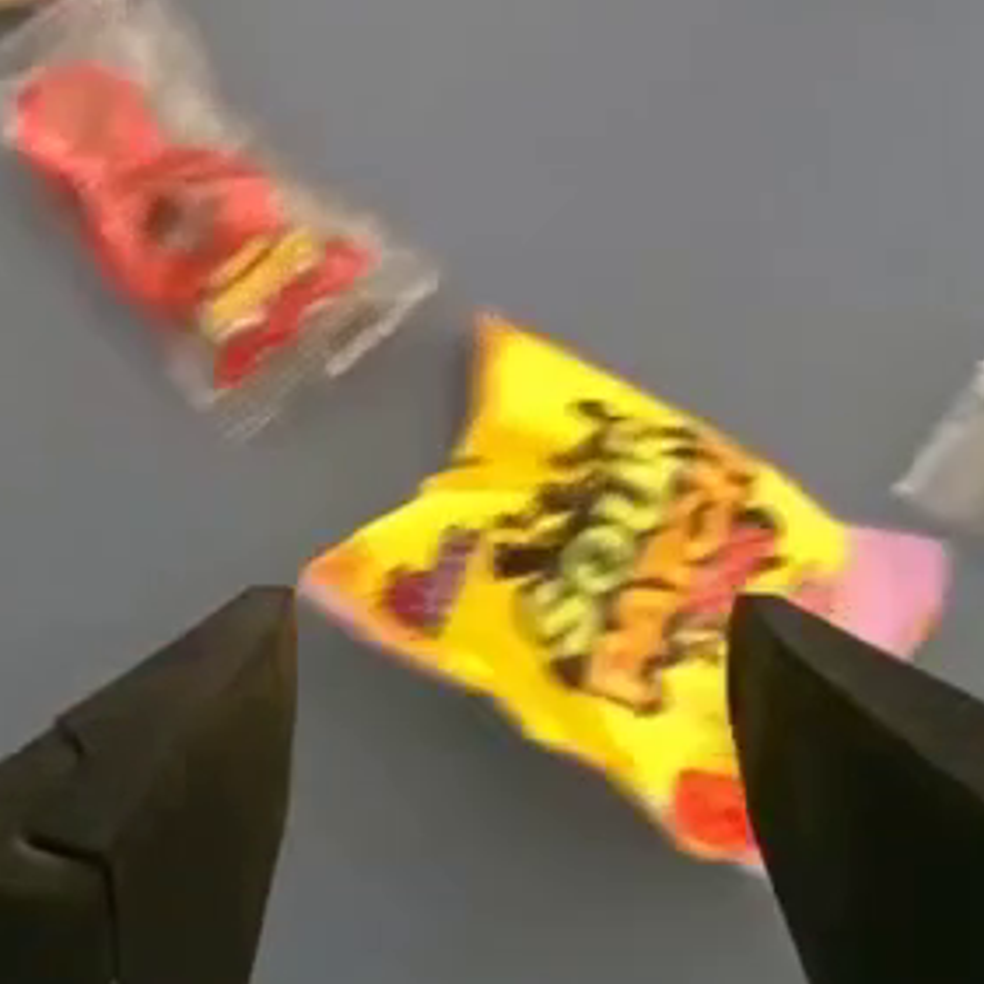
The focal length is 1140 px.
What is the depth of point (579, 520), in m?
0.141
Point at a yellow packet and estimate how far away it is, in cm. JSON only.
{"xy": [562, 565], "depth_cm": 13.9}
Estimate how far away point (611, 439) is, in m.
0.145
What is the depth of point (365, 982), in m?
0.143
